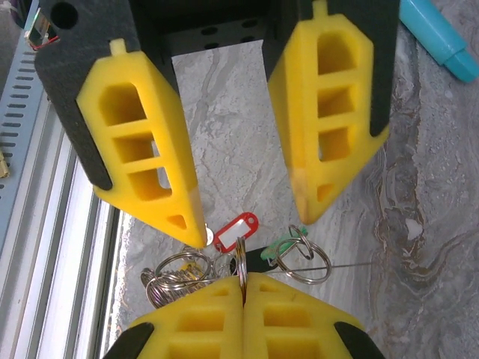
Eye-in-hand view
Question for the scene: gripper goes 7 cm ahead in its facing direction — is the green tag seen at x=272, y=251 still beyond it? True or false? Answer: true
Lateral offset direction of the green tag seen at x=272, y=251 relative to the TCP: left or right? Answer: Going by the photo, right.
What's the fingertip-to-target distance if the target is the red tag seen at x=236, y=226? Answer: My estimate: 18.3 cm.
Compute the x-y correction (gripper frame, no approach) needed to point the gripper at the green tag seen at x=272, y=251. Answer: Go 3.0 cm to the right and 10.7 cm down.
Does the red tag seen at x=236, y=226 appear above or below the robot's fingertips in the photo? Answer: In the photo, the red tag seen at x=236, y=226 is above the robot's fingertips.
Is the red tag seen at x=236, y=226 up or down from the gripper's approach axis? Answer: For pointing at the red tag seen at x=236, y=226, the required vertical shift in the gripper frame is down.
